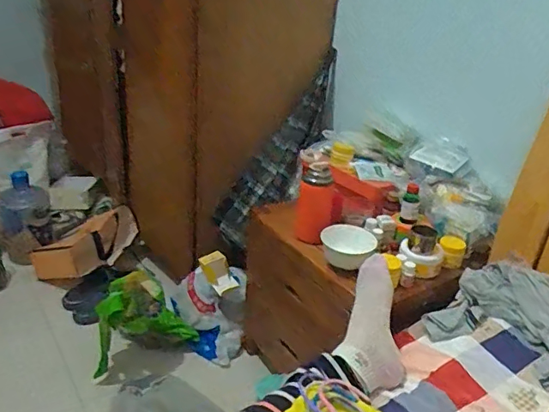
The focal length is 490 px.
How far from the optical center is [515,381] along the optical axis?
2.745 ft

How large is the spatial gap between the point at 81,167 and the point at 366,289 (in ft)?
6.77

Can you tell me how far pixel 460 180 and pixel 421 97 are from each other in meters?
0.29

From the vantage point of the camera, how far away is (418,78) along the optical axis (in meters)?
1.41

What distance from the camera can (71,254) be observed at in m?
1.82

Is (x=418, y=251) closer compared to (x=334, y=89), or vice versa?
(x=418, y=251)

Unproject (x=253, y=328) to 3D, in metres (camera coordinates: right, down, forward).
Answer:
(-0.064, 0.377, 1.521)

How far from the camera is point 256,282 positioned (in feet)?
4.88

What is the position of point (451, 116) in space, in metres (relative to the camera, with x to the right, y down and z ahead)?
(0.484, -0.245, 1.334)

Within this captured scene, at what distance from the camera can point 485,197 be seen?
119.8cm

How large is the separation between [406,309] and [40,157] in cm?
149.2

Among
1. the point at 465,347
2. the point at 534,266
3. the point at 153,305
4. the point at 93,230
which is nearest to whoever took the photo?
the point at 465,347

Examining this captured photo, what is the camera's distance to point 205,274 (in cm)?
152.0

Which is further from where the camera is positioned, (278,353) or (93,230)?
(93,230)

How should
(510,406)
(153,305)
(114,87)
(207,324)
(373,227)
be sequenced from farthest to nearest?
(114,87) > (207,324) > (153,305) > (373,227) > (510,406)

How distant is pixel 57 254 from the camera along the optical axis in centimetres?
182.3

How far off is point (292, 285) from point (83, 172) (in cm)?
153.8

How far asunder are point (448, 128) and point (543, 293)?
0.56m

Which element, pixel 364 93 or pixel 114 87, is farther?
pixel 114 87

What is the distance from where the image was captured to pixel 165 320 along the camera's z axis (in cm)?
154.0

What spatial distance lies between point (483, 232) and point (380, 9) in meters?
0.74

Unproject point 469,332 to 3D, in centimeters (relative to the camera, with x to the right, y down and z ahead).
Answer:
(36.2, 23.4, 90.5)

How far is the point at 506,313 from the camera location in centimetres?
92.5
